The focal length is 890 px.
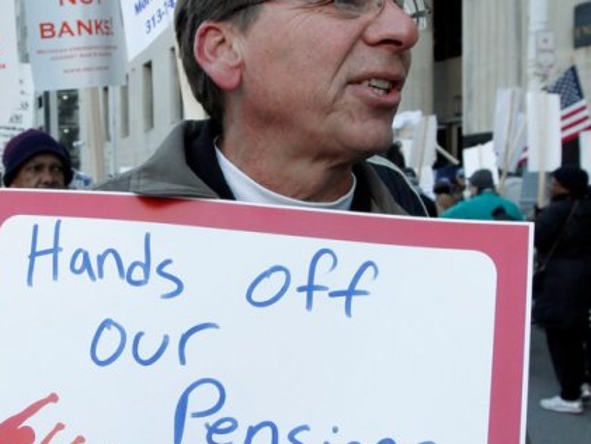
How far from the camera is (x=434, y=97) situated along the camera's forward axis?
23441 millimetres

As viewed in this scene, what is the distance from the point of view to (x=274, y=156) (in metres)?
1.49

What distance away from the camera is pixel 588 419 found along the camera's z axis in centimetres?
698

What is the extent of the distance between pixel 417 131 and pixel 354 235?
12.0 m

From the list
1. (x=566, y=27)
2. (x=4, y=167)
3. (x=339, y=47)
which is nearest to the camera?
(x=339, y=47)

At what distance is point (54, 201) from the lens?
133cm

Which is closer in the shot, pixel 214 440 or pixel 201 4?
pixel 214 440

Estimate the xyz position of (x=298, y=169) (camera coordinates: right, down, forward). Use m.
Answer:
(0.00, -0.09, 1.48)

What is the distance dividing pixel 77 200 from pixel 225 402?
383 millimetres

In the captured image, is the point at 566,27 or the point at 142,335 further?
the point at 566,27

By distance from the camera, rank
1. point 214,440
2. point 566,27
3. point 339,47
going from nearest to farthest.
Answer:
point 214,440 < point 339,47 < point 566,27

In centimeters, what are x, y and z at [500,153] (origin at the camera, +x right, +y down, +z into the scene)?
(252, -85, 1179)

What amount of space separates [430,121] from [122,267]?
39.3 ft

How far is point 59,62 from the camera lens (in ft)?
14.7

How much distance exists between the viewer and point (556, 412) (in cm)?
715

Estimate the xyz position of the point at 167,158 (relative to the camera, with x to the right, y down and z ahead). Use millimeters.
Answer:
(-201, -101, 1397)

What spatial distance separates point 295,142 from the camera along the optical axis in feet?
4.79

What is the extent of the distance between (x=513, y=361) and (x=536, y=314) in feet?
20.6

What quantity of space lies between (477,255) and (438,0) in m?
23.9

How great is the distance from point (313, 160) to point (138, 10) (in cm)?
280

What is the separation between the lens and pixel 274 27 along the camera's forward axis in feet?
4.68

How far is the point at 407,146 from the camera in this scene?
13967 mm

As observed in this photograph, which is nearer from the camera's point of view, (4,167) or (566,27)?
(4,167)
